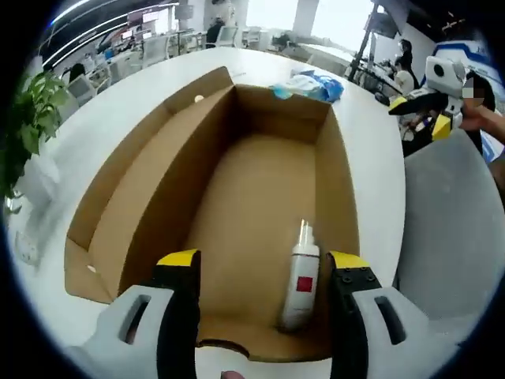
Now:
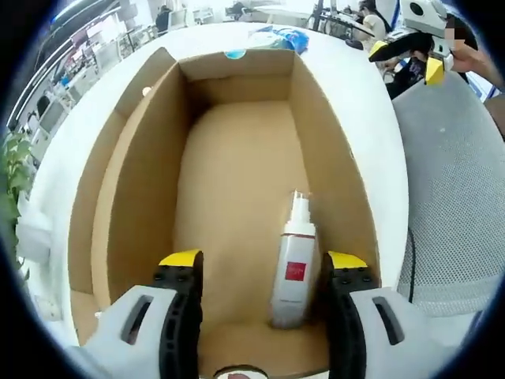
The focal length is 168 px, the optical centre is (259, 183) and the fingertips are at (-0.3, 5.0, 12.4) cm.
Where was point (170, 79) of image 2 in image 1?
[226, 98]
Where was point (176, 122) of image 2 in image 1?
[218, 137]
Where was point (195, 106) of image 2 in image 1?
[236, 127]
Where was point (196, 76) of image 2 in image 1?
[245, 101]
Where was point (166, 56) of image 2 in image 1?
[226, 76]
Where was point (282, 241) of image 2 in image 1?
[292, 260]
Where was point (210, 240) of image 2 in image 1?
[225, 245]
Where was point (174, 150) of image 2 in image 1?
[210, 160]
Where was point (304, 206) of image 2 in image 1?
[309, 232]
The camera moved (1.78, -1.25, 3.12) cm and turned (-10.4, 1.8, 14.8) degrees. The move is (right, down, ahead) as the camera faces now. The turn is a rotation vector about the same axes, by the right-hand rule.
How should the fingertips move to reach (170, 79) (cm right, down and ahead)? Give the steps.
Same point in image 1: (226, 98)
Lens distortion: too large to triangulate
Estimated depth ≈ 14.6 cm
Right of the camera ≈ -10.4 cm
Down from the camera ≈ -12.0 cm
From the fingertips = (right, down, depth) − fingertips = (-10.4, -12.0, 14.6) − (-0.3, 5.0, 12.4) = (-10.1, -17.0, 2.2) cm
Between the fingers? no
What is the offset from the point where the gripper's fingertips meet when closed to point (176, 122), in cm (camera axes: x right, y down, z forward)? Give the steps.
Same point in image 1: (218, 137)
Lens distortion: too large to triangulate
Estimated depth ≈ 17.5 cm
Right of the camera ≈ -10.0 cm
Down from the camera ≈ -7.3 cm
From the fingertips = (right, down, depth) − fingertips = (-10.0, -7.3, 17.5) − (-0.3, 5.0, 12.4) = (-9.7, -12.3, 5.1) cm
Between the fingers? no
